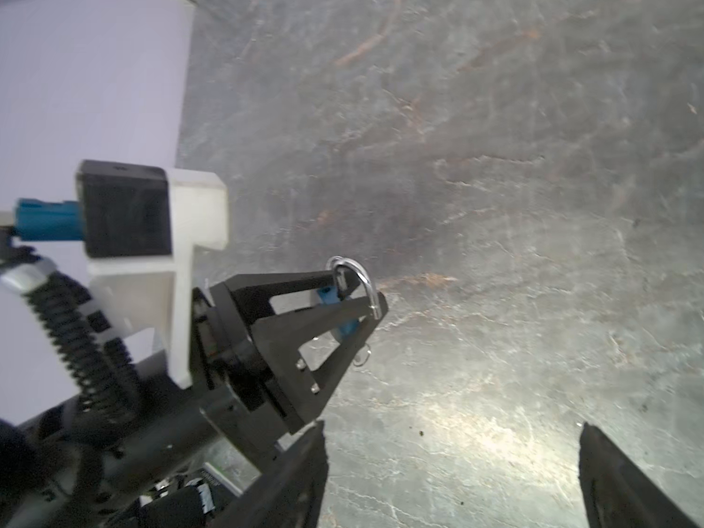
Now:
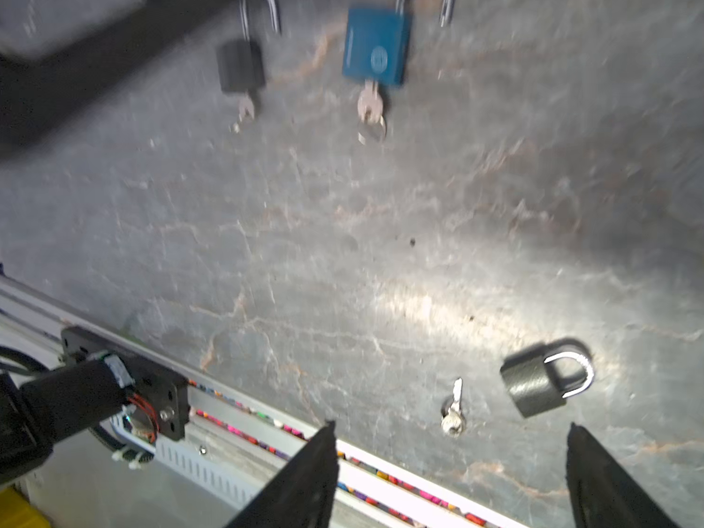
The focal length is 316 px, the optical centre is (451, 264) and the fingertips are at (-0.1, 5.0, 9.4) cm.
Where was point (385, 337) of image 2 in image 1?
[399, 506]
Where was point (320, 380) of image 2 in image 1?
out of view
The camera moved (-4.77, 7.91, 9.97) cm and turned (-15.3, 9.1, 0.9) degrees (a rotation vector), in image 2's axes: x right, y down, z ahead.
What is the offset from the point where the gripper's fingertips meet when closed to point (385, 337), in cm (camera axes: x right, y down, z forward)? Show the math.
In image 1: (399, 506)
Lens distortion: small, but non-square pixels can throw off triangulation
Depth: about 23.0 cm
Right of the camera: about -4.9 cm
Down from the camera: about 5.0 cm
Offset = (right, down, depth) - fingertips = (-4.9, 5.0, 23.0) - (-0.1, 5.0, 9.4) = (-4.8, 0.0, 13.6) cm
Is that point where the fingertips would close? no
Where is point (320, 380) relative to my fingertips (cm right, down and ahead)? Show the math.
In image 1: out of view, so can't triangulate
Depth: about 25.9 cm
Right of the camera: about -10.8 cm
Down from the camera: about 9.0 cm
Offset = (right, down, depth) - fingertips = (-10.8, 9.0, 25.9) - (-0.1, 5.0, 9.4) = (-10.7, 4.0, 16.5) cm
Is that point where the fingertips would close? no
